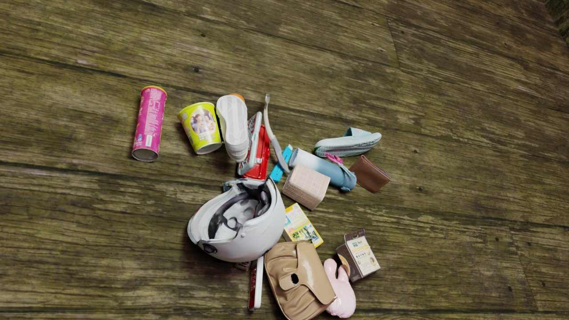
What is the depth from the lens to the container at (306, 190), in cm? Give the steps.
Opposite edges: (287, 177), (324, 196)
Actual size across the line of sight: about 12.5 cm
Apparent size = sqrt((324 - 287)^2 + (196 - 177)^2) = 42 px
Focal length: about 410 px
Depth = focal length * actual size / apparent size = 410 * 12.5 / 42 = 122.0 cm
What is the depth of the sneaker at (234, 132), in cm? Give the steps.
Opposite edges: (227, 95), (243, 160)
Actual size across the line of sight: about 19.4 cm
Apparent size = sqrt((243 - 227)^2 + (160 - 95)^2) = 67 px
Depth = focal length * actual size / apparent size = 410 * 19.4 / 67 = 118.7 cm
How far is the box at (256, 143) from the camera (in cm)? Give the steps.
Opposite edges: (260, 112), (251, 178)
Actual size across the line of sight: about 20.0 cm
Apparent size = sqrt((260 - 251)^2 + (178 - 112)^2) = 67 px
Depth = focal length * actual size / apparent size = 410 * 20.0 / 67 = 122.4 cm
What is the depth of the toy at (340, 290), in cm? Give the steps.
Opposite edges: (332, 258), (335, 316)
Actual size across the line of sight: about 15.8 cm
Apparent size = sqrt((335 - 332)^2 + (316 - 258)^2) = 58 px
Depth = focal length * actual size / apparent size = 410 * 15.8 / 58 = 111.7 cm
